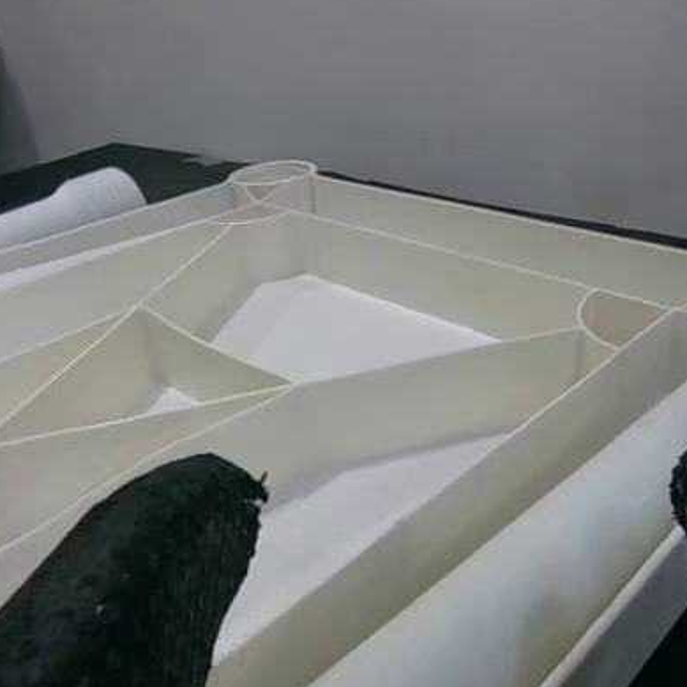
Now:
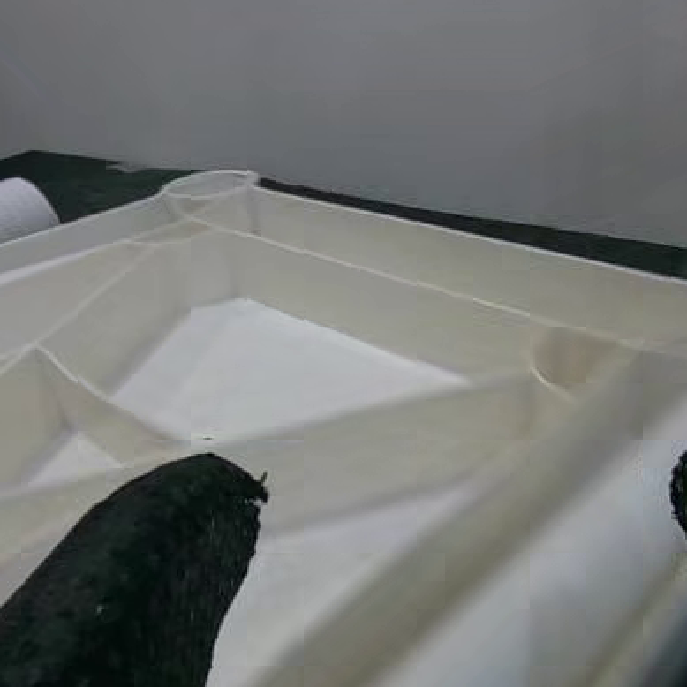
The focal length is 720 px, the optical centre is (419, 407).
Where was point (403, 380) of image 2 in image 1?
[456, 344]
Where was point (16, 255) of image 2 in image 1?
[110, 232]
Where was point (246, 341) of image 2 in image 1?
[314, 310]
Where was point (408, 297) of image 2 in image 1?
[463, 270]
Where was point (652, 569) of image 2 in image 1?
hidden
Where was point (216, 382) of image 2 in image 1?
[288, 343]
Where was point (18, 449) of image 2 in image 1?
[119, 394]
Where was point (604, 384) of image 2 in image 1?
[638, 340]
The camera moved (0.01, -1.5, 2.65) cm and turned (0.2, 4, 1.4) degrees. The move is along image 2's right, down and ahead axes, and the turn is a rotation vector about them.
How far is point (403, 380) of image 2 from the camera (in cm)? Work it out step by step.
Same point in image 1: (456, 344)
Lens distortion: small
With the camera's turn undone = (456, 344) rotated by (-0.2, -4, -1.4) degrees = (404, 346)
Parallax in y = 346 - 380 = -34 px
Pixels from centre = 346 - 407 = -61 px
Depth = (focal length * move down - pixels from centre * move ahead) / parallax = (720 * (-1.5) - (-61) * 2.65) / (-34) = (-1080 - (-161.65)) / (-34) = -918.35 / (-34) = 27.0 cm
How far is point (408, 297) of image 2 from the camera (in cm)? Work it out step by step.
Same point in image 1: (463, 270)
Lens distortion: small
With the camera's turn undone = (463, 270) rotated by (-0.2, -4, -1.4) degrees = (409, 272)
Parallax in y = 272 - 297 = -25 px
Pixels from centre = 272 - 407 = -135 px
Depth = (focal length * move down - pixels from centre * move ahead) / parallax = (720 * (-1.5) - (-135) * 2.65) / (-25) = (-1080 - (-357.75)) / (-25) = -722.25 / (-25) = 28.9 cm
